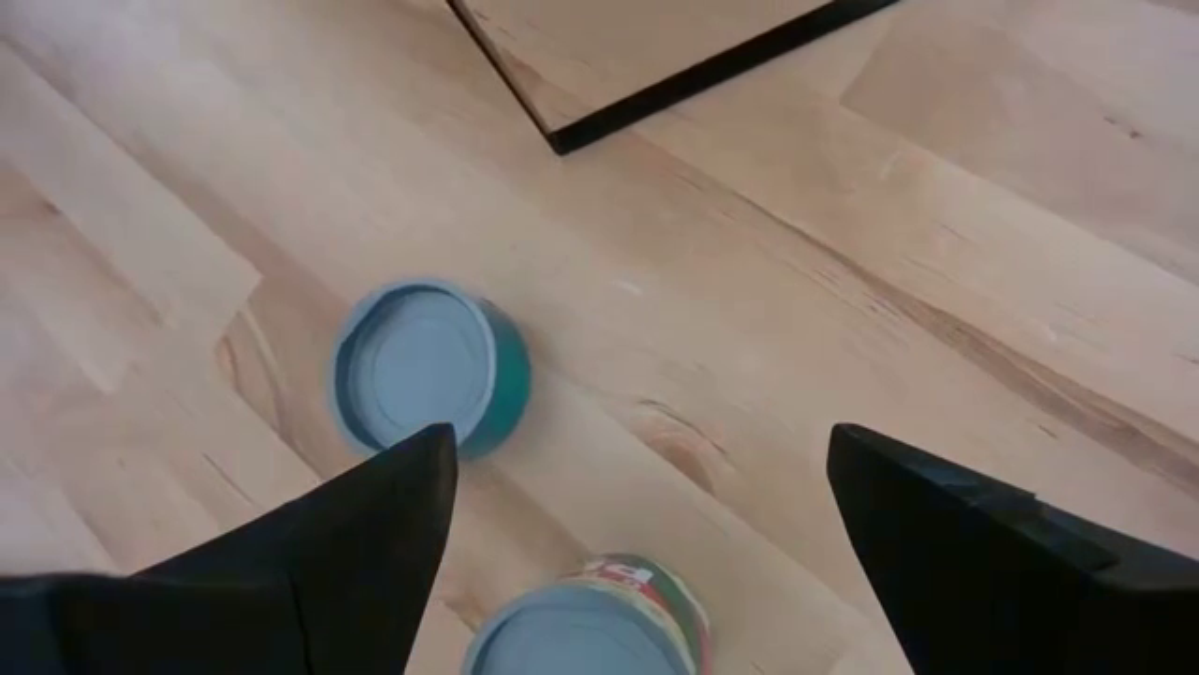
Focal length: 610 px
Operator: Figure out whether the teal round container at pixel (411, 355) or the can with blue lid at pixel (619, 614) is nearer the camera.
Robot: the can with blue lid
